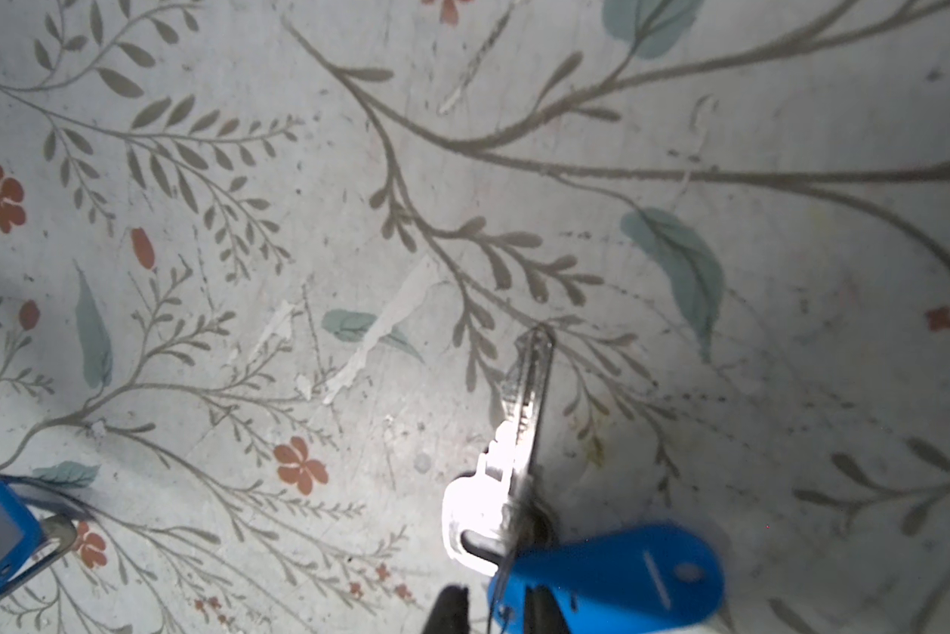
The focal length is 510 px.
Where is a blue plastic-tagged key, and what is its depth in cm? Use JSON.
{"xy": [636, 582], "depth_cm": 9.8}
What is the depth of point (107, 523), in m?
0.150
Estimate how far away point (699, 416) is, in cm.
9.3
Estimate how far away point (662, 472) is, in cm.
9.7
